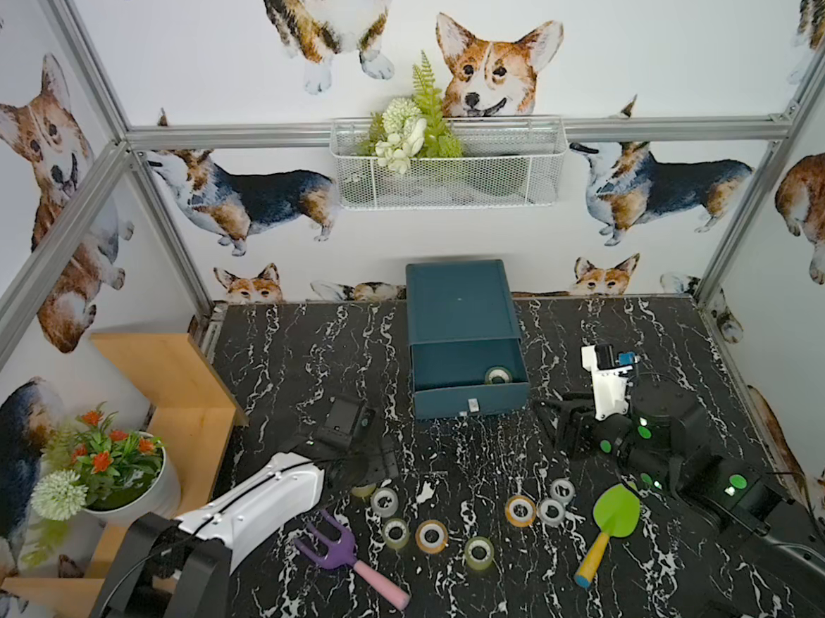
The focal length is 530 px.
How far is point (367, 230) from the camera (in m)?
1.132
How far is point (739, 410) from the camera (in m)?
1.052
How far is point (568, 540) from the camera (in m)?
0.879
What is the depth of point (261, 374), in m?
1.115
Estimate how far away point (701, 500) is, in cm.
52.1
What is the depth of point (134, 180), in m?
0.976
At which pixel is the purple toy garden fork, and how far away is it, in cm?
(341, 548), 87.4 cm
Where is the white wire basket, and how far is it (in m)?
(504, 162), 0.863 m
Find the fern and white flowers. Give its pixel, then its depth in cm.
(416, 127), 79.1 cm
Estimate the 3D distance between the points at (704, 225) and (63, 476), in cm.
124.1
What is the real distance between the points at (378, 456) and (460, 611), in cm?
26.9
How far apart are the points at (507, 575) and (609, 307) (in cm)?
66.6
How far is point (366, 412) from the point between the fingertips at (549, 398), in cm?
25.6
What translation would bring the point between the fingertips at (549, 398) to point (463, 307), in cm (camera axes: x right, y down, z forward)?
-11.0, -14.2, 19.1
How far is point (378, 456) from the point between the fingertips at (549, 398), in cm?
27.9
